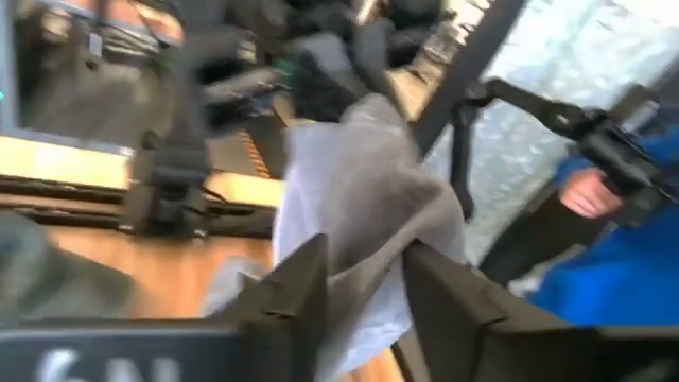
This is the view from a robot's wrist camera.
Quick one: the spot at column 168, row 246 nearer the lens than the spot at column 661, row 231? Write 1 for yes and 0 for no.
1
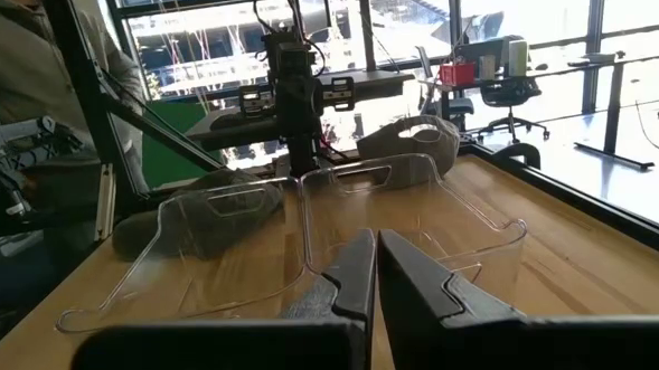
Quick one: the spot at column 207, row 236 nearer the lens than the spot at column 487, row 151? Write 1 for yes and 0 for no.
1
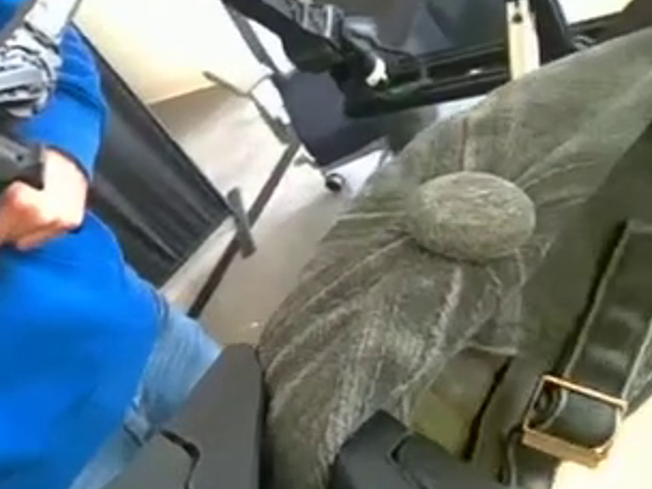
Quick one: the spot at column 181, row 243 nearer the lens than the spot at column 346, row 359? Write 1 for yes and 0 for no.
0
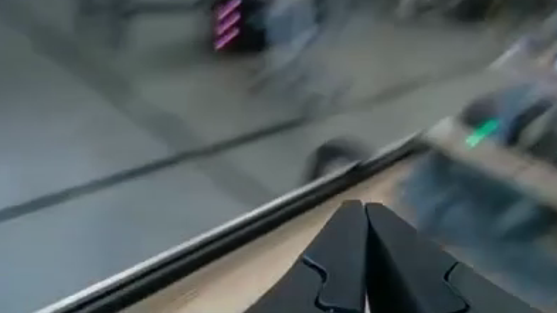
Quick one: the spot at column 82, row 129 nearer the lens than the spot at column 165, row 34? Write 1 for yes and 0 for no.
1
